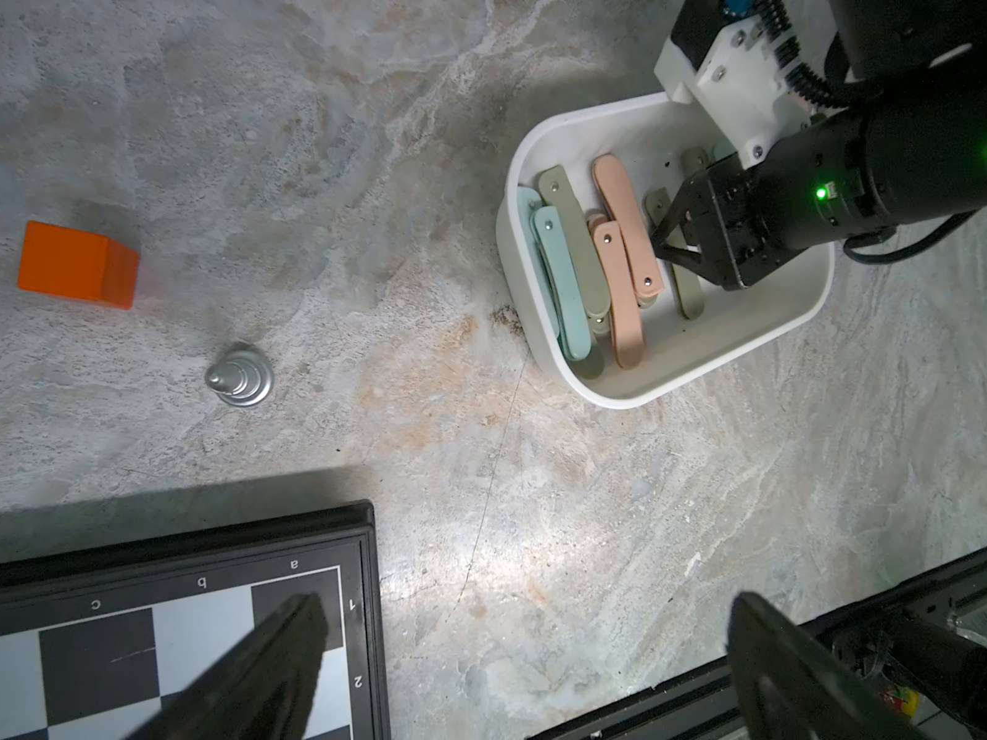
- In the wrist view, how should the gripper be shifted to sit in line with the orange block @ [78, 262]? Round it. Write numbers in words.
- Twenty centimetres left, then five centimetres up.
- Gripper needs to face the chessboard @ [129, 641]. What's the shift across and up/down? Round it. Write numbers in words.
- Eighteen centimetres left, then ten centimetres down.
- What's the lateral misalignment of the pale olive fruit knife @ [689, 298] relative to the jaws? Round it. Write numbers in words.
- Fourteen centimetres right.
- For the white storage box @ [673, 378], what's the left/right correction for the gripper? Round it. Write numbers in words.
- Ten centimetres right.
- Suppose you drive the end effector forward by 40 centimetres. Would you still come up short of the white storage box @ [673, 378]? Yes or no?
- No.
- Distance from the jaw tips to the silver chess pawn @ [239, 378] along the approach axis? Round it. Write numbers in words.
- Twelve centimetres.
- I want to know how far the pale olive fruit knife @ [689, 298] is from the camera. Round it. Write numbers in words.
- Thirty-three centimetres.
